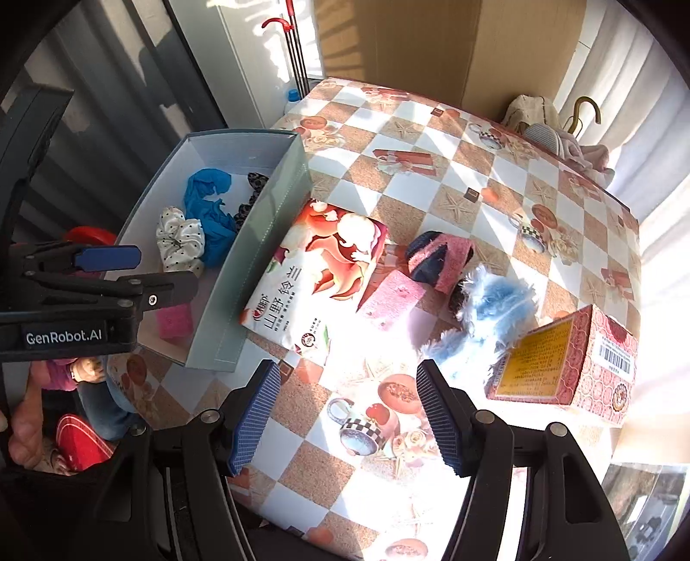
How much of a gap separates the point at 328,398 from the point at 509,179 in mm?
415

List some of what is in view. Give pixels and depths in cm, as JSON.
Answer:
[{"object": "sock", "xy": [438, 259], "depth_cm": 27.2}, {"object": "bare table", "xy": [431, 143], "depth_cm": 37.1}, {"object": "carton", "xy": [569, 358], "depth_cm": 13.8}, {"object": "box", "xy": [255, 242], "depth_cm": 25.8}, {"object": "tissue pack", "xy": [315, 276], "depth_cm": 24.1}]

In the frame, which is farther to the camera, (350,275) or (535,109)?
(535,109)

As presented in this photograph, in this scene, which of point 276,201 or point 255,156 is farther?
point 255,156

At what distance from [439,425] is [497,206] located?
0.349 metres

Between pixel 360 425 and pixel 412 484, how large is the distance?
92 mm

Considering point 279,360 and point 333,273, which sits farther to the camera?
point 279,360

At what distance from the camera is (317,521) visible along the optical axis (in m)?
0.215

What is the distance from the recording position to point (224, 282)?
224 mm

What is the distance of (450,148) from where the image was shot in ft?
1.197

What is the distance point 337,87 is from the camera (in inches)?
17.07

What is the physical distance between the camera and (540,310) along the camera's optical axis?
27.8 cm

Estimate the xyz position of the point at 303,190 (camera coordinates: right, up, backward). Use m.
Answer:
(-0.059, 0.138, -0.331)

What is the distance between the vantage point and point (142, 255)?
0.298m

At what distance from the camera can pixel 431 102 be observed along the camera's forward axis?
1.306 ft

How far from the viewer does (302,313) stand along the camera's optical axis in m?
0.231

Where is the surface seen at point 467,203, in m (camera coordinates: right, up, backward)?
(0.167, 0.128, -0.330)

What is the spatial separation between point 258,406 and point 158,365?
0.972 feet
